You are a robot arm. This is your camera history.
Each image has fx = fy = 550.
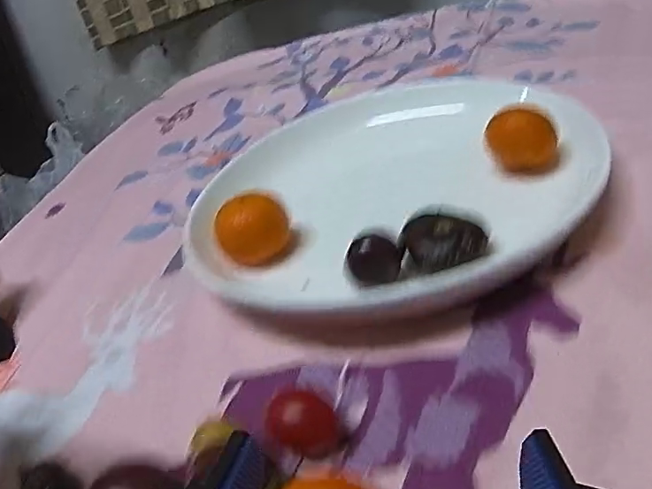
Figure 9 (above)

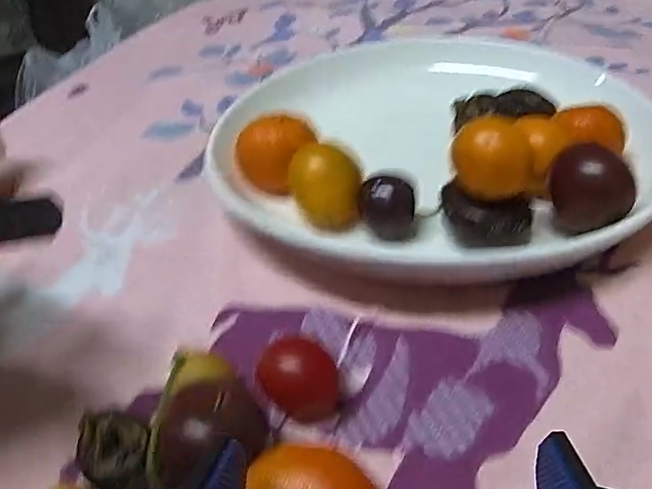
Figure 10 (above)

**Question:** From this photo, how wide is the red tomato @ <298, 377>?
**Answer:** 0.033 meters.

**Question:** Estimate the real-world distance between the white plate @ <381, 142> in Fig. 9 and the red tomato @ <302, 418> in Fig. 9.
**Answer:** 0.253 meters.

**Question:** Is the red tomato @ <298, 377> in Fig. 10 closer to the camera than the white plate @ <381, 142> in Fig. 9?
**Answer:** Yes.

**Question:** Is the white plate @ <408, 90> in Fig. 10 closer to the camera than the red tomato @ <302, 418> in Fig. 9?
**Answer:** No.

